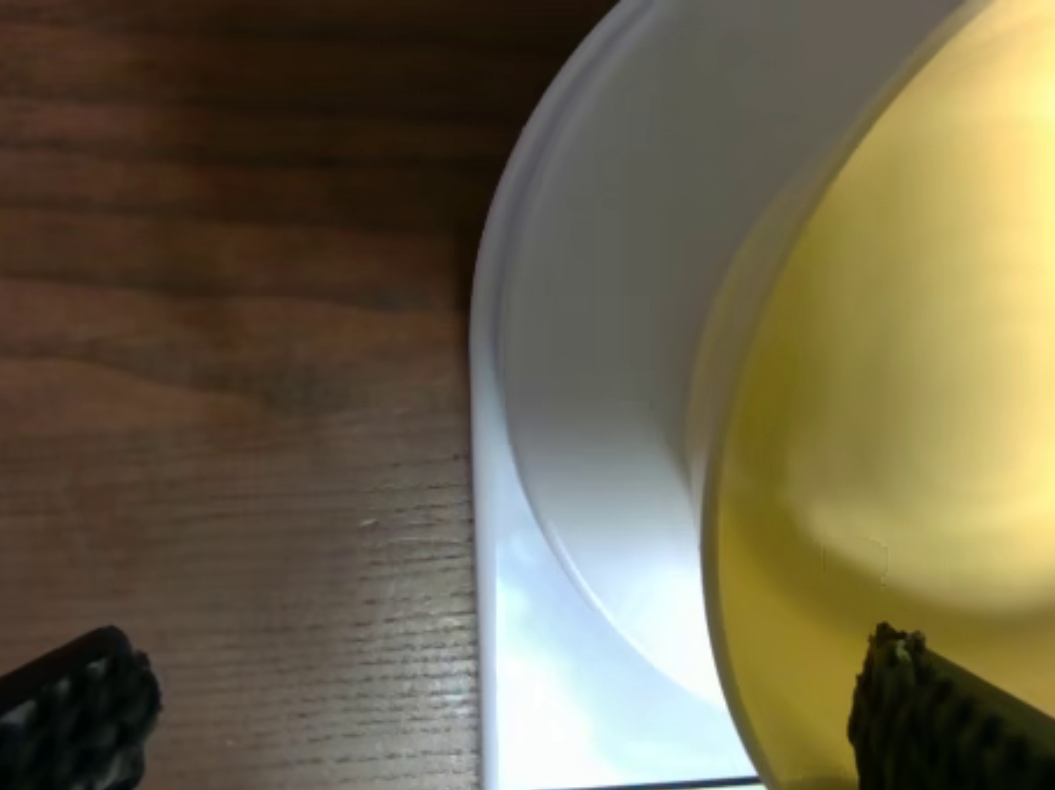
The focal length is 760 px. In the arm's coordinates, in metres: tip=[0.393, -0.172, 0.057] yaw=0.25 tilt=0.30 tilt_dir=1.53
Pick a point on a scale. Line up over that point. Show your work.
Scale: pixel (578, 510)
Where the gripper would land: (485, 567)
Offset right in the image ≈ 0.014 m
Offset up in the image ≈ 0.014 m
Image right, in the arm's axes = (cos(yaw), sin(yaw)) = (cos(0.25), sin(0.25)) = (0.969, 0.247)
Image up, in the arm's axes = (-sin(yaw), cos(yaw)) = (-0.247, 0.969)
Move = offset right · image right + offset up · image up = 0.014 · (0.969, 0.247) + 0.014 · (-0.247, 0.969) = (0.010, 0.017) m
Target = tip + move = (0.393, -0.172) + (0.010, 0.017) = (0.403, -0.155) m
Length of the move = √(0.010² + 0.017²) = 0.01972 m
Already lined up (within 0.02 m)? 0.01972 < 0.02, so yes
